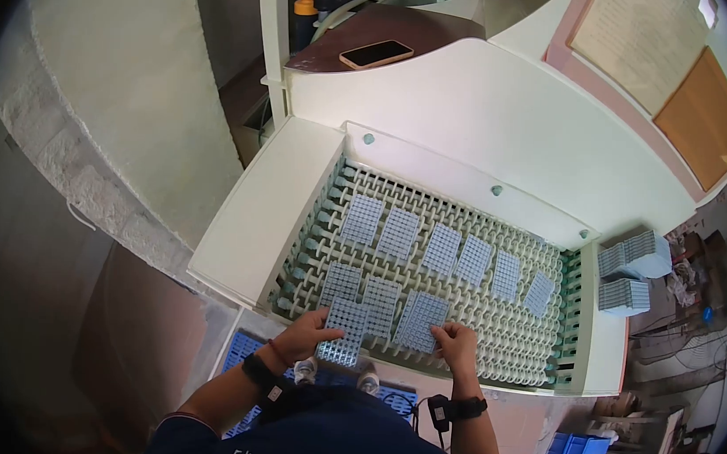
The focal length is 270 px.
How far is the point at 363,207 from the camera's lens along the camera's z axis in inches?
23.75

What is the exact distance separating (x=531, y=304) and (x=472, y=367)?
27.7 centimetres

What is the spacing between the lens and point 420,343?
47.7 cm

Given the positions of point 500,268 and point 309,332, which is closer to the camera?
point 309,332

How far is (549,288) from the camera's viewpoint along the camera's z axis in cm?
57.1

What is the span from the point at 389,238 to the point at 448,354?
10.68 inches

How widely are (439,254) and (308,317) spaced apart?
1.012 ft

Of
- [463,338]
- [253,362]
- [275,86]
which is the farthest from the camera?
[275,86]

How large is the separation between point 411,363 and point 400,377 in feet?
3.25

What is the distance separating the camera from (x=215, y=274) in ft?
1.34

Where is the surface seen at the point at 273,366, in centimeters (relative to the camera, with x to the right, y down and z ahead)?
(-14.4, 22.2, 37.4)

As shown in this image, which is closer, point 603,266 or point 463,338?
point 463,338

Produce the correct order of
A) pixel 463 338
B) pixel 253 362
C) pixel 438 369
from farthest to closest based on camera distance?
pixel 438 369, pixel 463 338, pixel 253 362

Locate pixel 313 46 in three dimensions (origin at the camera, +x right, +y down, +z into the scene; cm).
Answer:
(-12.3, -42.8, 53.2)

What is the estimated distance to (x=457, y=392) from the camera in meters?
0.39

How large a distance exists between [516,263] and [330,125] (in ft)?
1.81

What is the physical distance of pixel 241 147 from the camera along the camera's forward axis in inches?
41.53

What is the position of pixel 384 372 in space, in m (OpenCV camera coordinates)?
(0.104, 0.761, 1.275)

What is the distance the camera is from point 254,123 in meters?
1.01

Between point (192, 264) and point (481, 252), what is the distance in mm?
604

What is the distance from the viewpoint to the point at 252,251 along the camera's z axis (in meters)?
0.44

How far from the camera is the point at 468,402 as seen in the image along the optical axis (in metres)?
0.36

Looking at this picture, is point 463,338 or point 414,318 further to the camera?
point 414,318
